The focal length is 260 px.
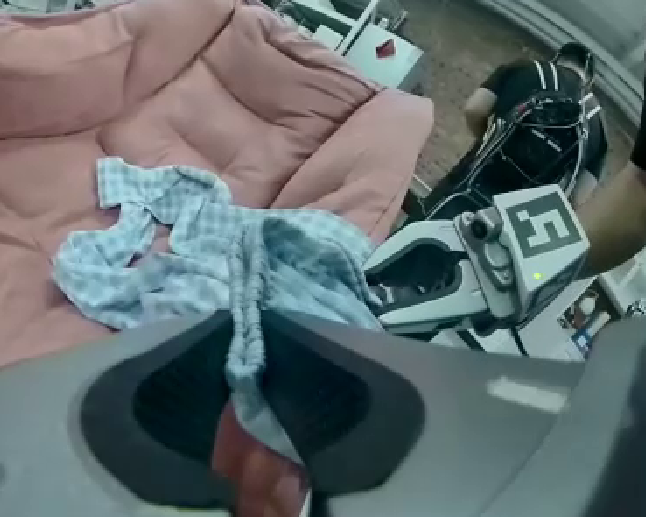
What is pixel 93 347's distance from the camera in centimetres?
6.5

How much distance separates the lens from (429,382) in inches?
2.77

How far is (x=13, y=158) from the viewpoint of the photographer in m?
0.19

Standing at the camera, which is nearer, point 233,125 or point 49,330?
point 49,330

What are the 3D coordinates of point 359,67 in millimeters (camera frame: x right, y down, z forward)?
(390, -1496, 1839)

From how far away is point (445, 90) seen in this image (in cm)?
220.9

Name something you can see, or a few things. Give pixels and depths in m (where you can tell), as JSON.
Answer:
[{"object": "checked cloth", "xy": [200, 260]}, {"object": "pink blanket", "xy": [25, 109], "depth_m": 0.173}]

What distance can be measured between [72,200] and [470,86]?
2972mm

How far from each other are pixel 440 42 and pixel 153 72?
285.6 cm

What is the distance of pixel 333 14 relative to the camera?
173.7cm

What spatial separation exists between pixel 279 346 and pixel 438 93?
2.87 m

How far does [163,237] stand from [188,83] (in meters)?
0.33

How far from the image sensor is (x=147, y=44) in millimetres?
314

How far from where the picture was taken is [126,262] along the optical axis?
0.972ft

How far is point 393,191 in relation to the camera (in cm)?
38.2

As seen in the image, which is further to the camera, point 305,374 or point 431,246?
point 431,246

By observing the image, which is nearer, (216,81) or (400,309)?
(400,309)

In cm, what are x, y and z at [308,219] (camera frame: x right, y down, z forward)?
(-1.6, -4.6, 32.1)
